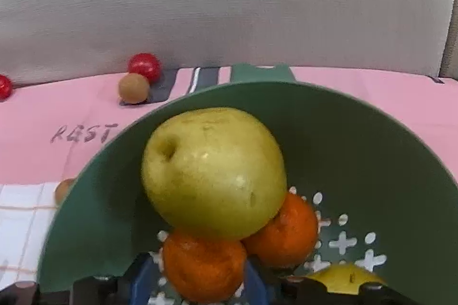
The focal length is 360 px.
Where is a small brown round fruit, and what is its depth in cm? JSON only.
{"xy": [133, 87], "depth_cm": 28.9}
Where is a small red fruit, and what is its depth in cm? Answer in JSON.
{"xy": [144, 63], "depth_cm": 30.7}
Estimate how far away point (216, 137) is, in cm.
14.6
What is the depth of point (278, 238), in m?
0.178
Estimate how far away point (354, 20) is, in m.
0.268
